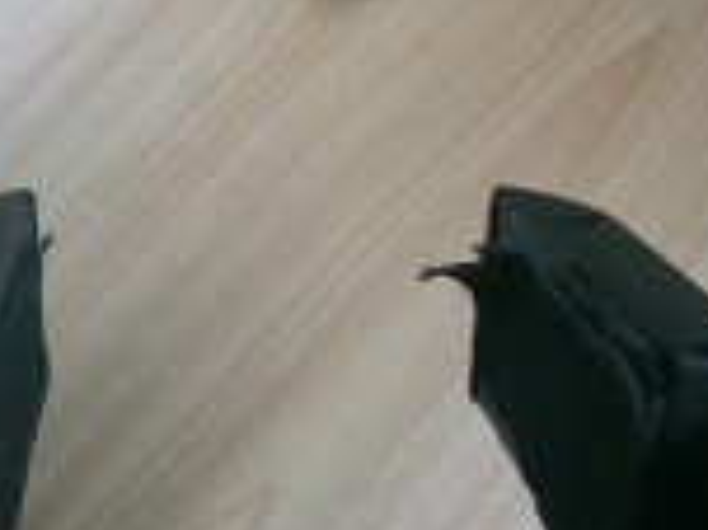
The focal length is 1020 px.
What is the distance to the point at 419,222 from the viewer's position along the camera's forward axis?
8.83 inches

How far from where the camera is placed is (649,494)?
84 millimetres

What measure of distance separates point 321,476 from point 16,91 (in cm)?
10.2

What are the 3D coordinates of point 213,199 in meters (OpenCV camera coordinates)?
(-0.030, -0.014, 0.212)

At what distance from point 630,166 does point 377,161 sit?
2.35 inches

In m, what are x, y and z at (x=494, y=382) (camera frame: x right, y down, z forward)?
(0.015, 0.013, 0.112)

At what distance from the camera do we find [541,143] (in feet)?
0.785

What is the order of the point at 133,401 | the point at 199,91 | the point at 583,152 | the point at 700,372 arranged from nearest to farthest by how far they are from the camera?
1. the point at 700,372
2. the point at 133,401
3. the point at 199,91
4. the point at 583,152

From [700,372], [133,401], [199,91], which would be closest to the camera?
[700,372]

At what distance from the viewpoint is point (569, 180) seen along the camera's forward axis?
238mm

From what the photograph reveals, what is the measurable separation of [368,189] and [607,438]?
0.140m

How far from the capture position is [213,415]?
198mm

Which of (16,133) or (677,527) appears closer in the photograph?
(677,527)

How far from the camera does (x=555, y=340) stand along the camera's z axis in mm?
97

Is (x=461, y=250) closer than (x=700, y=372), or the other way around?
(x=700, y=372)

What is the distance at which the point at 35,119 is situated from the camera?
20.7cm

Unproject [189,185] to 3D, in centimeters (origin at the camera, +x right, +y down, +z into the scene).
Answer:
(-3.5, -1.7, 21.2)

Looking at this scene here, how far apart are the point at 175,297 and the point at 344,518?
5.5 centimetres

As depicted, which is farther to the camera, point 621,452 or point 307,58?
point 307,58

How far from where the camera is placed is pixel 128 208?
207 millimetres

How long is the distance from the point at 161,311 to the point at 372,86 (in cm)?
7.2

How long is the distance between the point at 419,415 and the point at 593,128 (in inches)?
3.21

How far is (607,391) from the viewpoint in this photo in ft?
0.288
